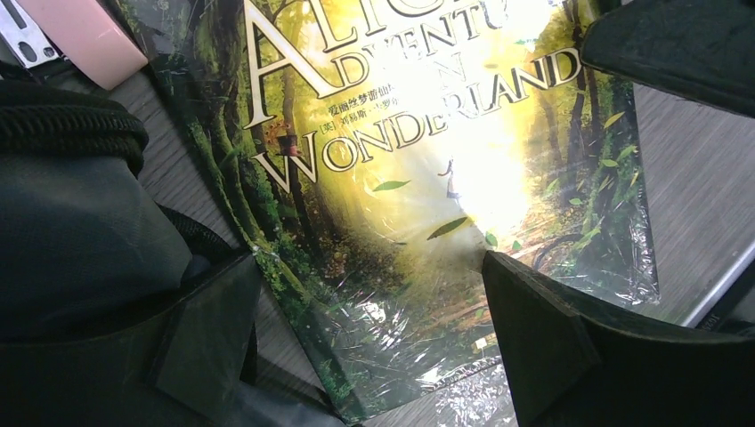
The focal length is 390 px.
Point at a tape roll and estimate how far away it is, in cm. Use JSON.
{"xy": [74, 21], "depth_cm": 10.4}
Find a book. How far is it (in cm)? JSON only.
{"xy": [412, 137], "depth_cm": 13.2}
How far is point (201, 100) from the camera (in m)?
0.12
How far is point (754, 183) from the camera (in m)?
0.24
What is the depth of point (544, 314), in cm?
9.3
